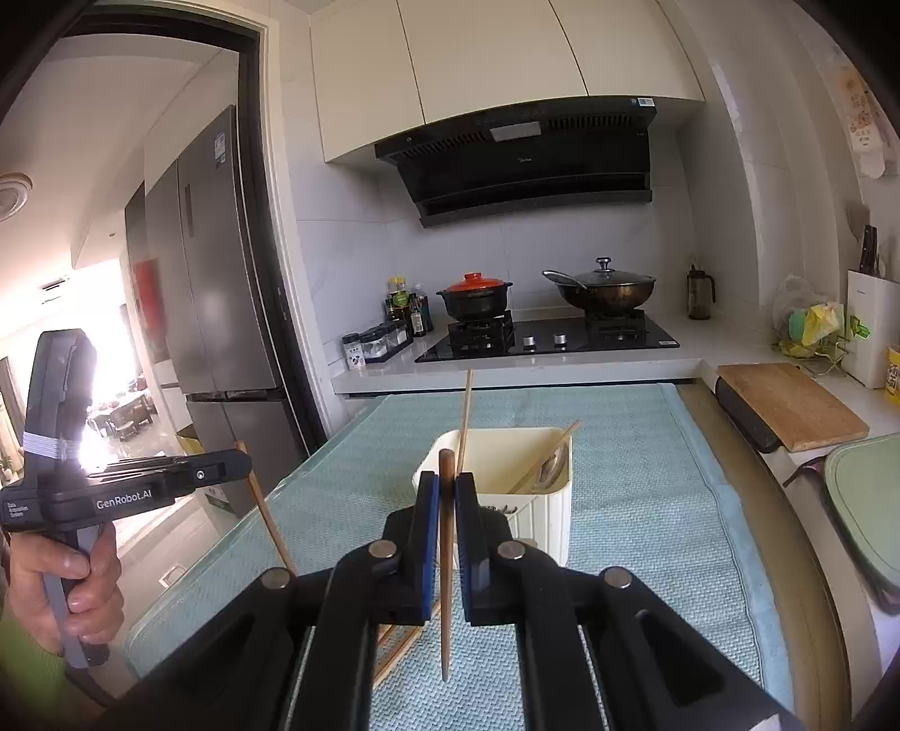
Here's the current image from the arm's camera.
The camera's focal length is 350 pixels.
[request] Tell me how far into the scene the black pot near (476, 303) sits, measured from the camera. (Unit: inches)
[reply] 41.4 in
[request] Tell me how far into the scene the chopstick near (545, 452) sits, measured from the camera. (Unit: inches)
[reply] 15.5 in
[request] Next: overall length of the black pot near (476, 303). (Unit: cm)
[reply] 19.9 cm
